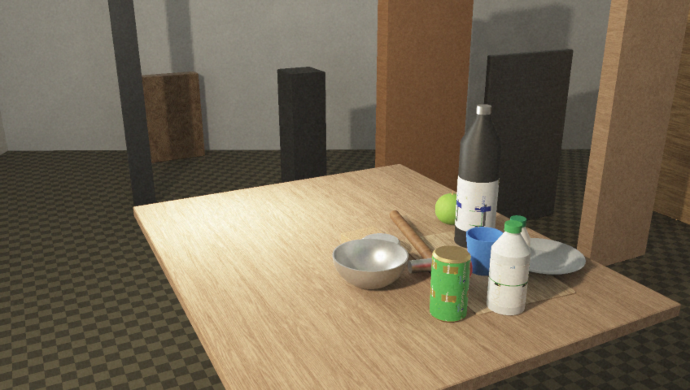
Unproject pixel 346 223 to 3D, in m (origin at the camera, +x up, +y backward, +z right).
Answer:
(-0.070, -1.521, 0.003)

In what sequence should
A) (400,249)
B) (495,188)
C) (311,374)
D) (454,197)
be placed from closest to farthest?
(311,374)
(400,249)
(495,188)
(454,197)

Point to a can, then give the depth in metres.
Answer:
[449,283], 1.070 metres

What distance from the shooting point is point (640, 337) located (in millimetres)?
2220

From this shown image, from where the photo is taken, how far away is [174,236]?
1.450 metres

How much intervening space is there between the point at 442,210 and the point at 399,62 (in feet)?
3.607

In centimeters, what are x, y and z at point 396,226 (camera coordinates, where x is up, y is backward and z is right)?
(-7.5, -150.6, 12.4)

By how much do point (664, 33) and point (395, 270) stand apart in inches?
74.49

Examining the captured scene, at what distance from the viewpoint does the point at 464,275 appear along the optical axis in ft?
3.513

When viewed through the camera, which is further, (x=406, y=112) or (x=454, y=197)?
(x=406, y=112)

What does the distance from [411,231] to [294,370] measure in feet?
1.725

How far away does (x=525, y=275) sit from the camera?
43.30 inches

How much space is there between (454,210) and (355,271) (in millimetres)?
405

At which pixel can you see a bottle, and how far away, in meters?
(508, 271), 1.090 meters

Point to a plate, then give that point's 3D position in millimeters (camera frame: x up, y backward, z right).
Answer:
[554,257], at (-134, -1327, 444)

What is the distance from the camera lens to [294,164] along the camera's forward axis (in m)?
2.899

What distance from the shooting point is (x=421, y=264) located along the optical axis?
4.135 feet

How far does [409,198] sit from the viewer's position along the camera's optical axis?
5.525ft

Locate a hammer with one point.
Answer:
(416,244)

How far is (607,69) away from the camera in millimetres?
2439

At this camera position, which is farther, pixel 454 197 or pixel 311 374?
pixel 454 197
